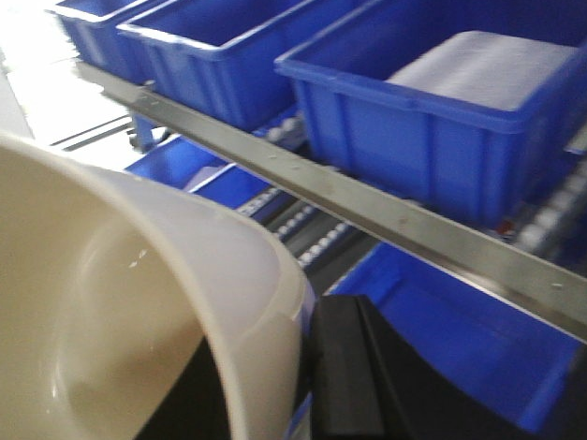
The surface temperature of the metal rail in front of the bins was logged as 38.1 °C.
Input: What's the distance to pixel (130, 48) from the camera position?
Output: 110 centimeters.
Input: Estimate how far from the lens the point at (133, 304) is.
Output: 17 centimeters.
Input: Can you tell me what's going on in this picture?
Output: A large, smooth off-white rounded object and black gripper parts fill the foreground, with blue plastic bins on metal-railed racks behind them.
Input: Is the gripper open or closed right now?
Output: It looks closed on something
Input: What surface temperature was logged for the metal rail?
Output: 38.1 °C
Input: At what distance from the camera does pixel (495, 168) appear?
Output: 53 centimeters.
